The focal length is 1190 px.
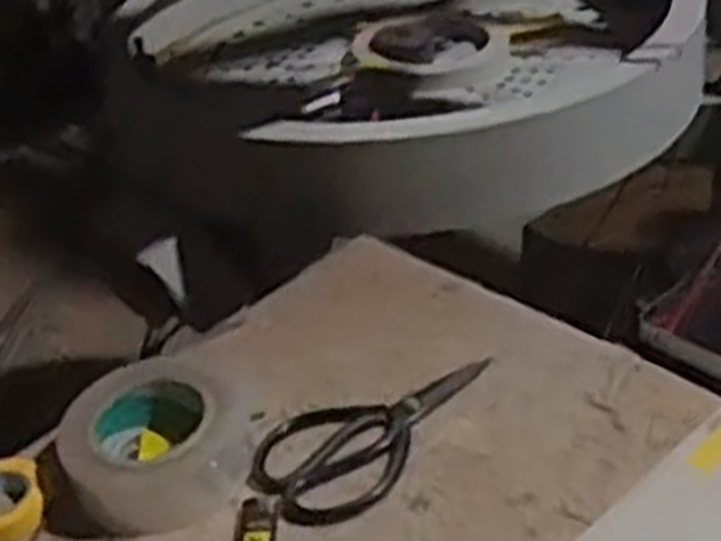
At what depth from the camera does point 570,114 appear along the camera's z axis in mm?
1065

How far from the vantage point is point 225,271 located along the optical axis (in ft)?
4.142

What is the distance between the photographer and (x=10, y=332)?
8.229 ft

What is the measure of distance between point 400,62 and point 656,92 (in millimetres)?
308

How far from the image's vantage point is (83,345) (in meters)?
2.583

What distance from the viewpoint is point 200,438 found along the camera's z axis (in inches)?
32.09

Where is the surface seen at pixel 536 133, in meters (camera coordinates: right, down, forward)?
(0.162, -0.126, 1.085)

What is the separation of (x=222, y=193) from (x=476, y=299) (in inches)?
13.13

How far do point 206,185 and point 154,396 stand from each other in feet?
1.271

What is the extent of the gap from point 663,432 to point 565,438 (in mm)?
70

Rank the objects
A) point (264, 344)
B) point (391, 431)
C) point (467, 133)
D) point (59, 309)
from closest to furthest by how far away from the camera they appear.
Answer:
1. point (391, 431)
2. point (264, 344)
3. point (467, 133)
4. point (59, 309)

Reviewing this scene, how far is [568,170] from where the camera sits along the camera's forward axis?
3.731ft

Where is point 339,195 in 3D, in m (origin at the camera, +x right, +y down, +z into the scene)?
(-0.021, -0.075, 1.190)

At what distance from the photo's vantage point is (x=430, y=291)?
102.4 centimetres

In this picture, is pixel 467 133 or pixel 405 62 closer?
pixel 467 133

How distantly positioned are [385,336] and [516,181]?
26.6cm

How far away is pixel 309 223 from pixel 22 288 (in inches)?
58.15

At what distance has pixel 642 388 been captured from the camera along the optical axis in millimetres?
867

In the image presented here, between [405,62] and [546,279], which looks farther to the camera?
[546,279]

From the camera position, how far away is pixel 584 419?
0.834m

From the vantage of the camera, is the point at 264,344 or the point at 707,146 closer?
the point at 264,344

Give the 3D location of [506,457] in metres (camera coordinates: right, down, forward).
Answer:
(0.099, 0.126, 0.807)

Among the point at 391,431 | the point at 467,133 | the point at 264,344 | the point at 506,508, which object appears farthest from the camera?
the point at 467,133
